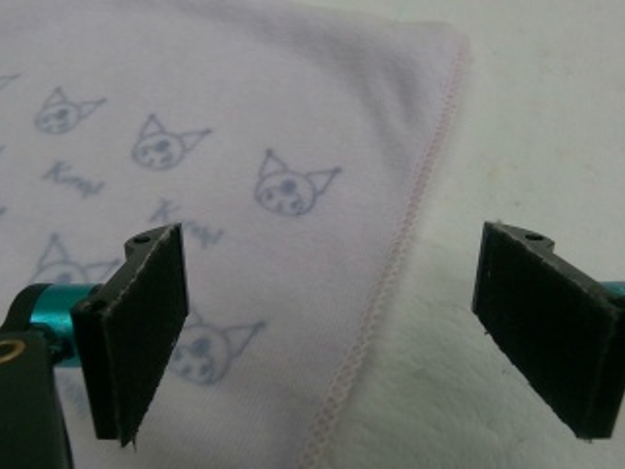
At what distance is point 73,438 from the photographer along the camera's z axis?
92 mm

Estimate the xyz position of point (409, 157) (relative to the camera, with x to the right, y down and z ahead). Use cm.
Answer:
(3.4, -2.7, 15.3)

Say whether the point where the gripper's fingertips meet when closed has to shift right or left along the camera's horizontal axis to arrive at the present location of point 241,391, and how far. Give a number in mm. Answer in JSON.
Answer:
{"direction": "left", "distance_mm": 22}

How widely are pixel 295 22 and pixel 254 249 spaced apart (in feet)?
0.39

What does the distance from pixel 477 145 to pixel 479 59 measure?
46mm

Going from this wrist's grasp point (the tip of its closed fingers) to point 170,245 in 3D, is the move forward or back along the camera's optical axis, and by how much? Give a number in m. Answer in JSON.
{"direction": "back", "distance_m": 0.020}

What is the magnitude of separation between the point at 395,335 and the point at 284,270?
0.04 m

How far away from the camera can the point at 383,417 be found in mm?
111

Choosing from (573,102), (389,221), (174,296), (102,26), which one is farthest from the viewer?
(102,26)

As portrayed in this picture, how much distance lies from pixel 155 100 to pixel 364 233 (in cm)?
10.7

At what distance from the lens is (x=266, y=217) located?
0.470 feet

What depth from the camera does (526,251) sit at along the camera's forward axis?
84 mm

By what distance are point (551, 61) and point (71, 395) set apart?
200 millimetres

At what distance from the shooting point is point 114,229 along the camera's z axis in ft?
0.47

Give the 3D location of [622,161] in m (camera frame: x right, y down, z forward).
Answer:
(0.103, -0.024, 0.148)

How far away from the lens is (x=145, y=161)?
15.9 centimetres

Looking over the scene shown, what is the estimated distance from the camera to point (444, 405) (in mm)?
112

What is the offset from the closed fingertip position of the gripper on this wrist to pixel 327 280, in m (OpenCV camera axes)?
(0.002, 0.008, 0.018)

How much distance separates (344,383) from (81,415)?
2.58 inches

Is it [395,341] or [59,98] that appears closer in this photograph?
[395,341]

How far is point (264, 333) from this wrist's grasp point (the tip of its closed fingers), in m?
0.03

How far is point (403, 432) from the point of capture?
109 millimetres

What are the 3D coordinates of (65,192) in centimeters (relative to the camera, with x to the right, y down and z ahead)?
(-9.3, -1.6, 15.4)

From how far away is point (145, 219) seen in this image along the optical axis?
0.15 m

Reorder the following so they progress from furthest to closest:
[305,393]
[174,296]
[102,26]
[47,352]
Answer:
[102,26] > [305,393] > [174,296] > [47,352]

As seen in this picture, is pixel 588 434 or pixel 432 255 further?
pixel 432 255

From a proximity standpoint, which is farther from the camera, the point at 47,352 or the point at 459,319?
the point at 459,319
